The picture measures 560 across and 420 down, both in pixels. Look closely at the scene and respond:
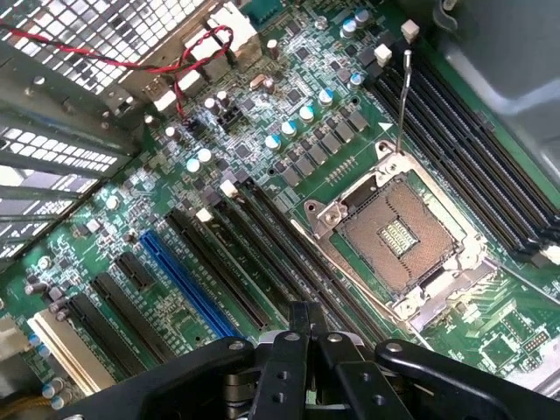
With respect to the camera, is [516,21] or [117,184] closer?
[516,21]

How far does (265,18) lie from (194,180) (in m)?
0.107

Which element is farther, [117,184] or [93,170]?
[117,184]

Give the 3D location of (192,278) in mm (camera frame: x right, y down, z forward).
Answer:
(-53, 40, 212)

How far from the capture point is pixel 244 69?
0.210 metres

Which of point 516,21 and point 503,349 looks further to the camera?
point 503,349

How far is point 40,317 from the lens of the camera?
20.3 cm

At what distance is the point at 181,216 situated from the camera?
0.687ft

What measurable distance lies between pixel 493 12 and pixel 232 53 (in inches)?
5.15

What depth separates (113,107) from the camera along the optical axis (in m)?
0.188

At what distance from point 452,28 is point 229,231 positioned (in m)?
0.169

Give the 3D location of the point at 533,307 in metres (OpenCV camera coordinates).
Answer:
(0.152, 0.056, 0.204)

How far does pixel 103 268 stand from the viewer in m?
0.217

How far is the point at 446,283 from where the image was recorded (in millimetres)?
200

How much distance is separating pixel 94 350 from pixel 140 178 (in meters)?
0.113

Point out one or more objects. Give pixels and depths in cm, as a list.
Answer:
- open processor socket (404, 241): 20.7 cm
- motherboard (289, 157): 21.1 cm

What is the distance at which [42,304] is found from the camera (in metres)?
0.218

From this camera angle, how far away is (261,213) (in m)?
0.210
